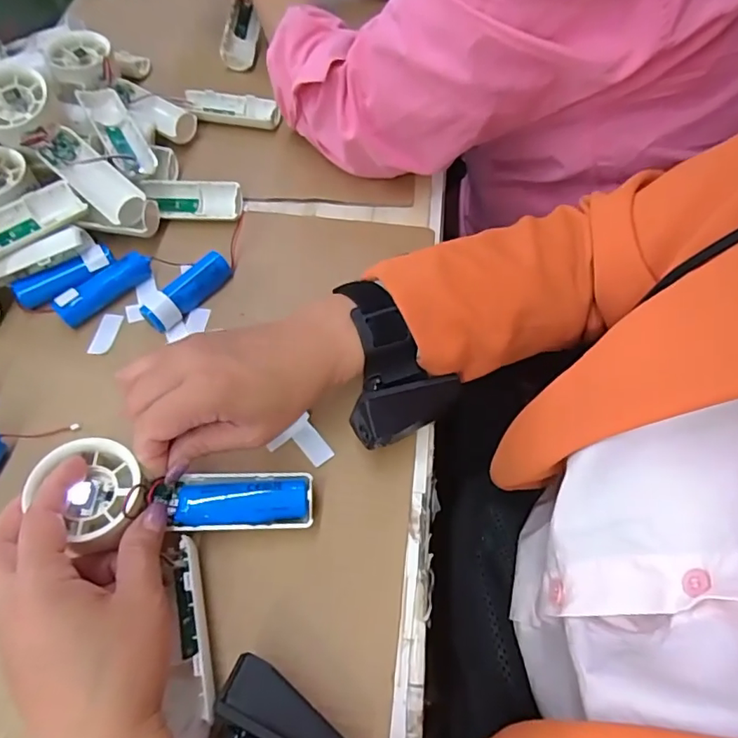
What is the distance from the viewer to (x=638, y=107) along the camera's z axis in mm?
356

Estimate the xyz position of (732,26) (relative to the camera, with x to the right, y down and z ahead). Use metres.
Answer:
(0.210, -0.198, 0.306)

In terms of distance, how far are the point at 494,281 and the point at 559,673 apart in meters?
0.230

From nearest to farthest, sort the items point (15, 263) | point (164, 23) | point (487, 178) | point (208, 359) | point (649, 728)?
point (649, 728)
point (208, 359)
point (15, 263)
point (487, 178)
point (164, 23)

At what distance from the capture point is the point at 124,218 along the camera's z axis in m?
0.409

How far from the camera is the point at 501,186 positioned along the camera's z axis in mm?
496

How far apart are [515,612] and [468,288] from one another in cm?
20.5

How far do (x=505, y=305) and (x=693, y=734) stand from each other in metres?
0.224

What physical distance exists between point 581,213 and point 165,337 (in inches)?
11.98

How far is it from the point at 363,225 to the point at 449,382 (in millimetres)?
178

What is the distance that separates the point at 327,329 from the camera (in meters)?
0.314

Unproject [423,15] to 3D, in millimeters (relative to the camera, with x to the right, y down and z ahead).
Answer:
(35, -226, 338)

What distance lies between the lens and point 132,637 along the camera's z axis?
23.0 centimetres

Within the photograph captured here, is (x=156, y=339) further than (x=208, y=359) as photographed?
Yes

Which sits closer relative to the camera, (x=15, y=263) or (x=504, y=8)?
(x=504, y=8)

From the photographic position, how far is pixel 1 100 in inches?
15.77

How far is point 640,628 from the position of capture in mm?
239

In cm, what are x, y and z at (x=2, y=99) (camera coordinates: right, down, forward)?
(-27.7, -20.4, 40.0)

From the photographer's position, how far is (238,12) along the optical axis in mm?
549

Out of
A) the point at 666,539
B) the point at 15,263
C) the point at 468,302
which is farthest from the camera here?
the point at 15,263

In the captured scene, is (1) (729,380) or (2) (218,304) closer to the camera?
(1) (729,380)

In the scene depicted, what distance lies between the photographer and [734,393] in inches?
7.60

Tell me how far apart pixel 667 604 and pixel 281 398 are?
0.677 ft
